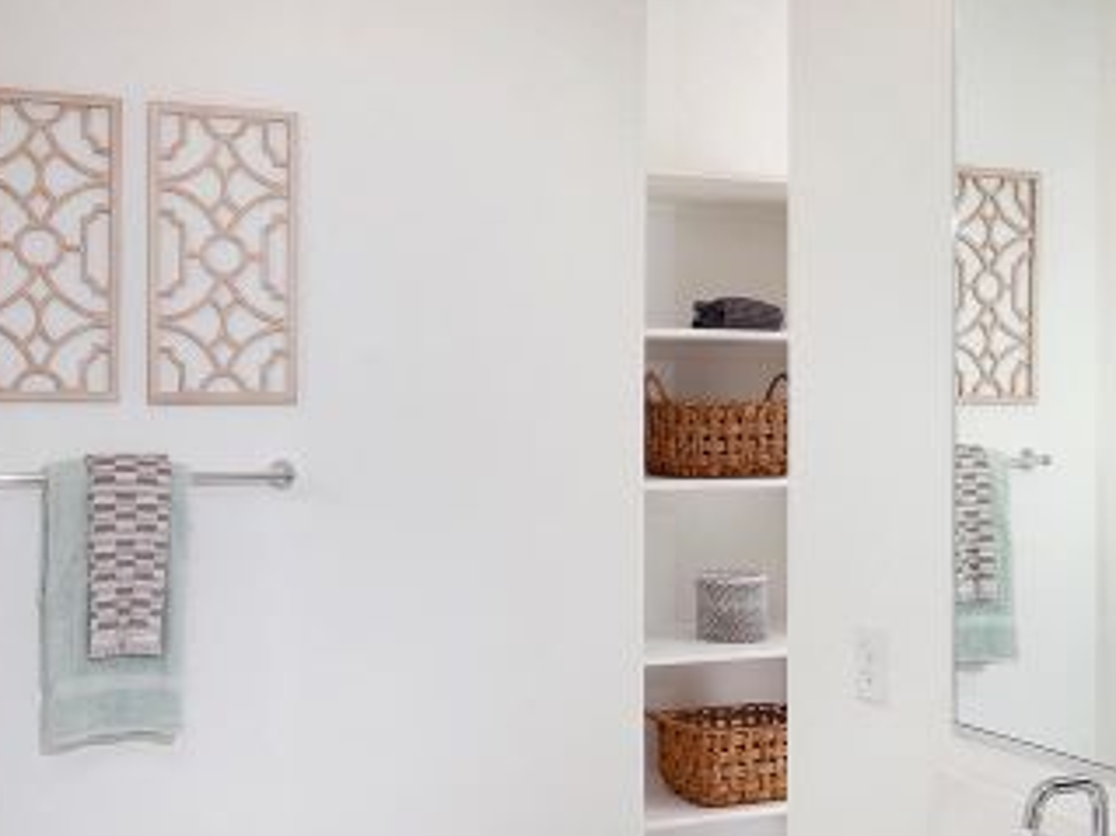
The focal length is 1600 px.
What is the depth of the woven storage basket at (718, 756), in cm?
368.9
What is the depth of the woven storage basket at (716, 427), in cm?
362.9
